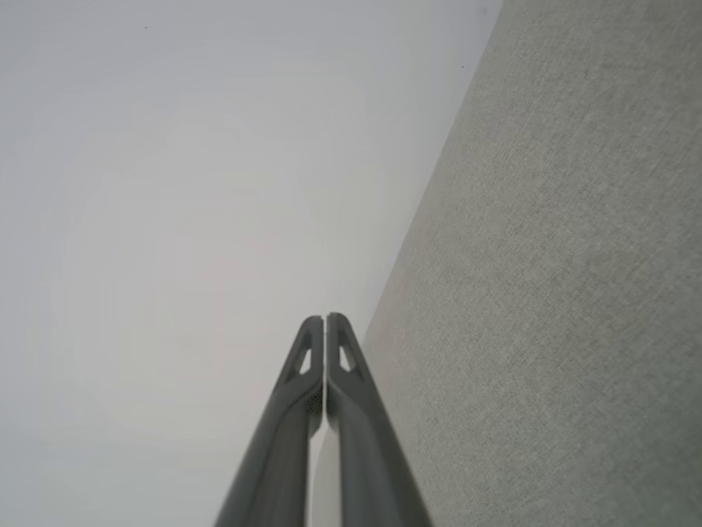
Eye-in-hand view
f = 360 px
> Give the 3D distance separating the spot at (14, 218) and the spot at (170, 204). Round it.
~27 cm.
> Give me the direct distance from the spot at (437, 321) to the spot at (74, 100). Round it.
~56 cm.
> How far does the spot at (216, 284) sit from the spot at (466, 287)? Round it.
~47 cm.
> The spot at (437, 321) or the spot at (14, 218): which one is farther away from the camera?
The spot at (14, 218).
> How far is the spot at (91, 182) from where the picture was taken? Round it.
~53 cm.
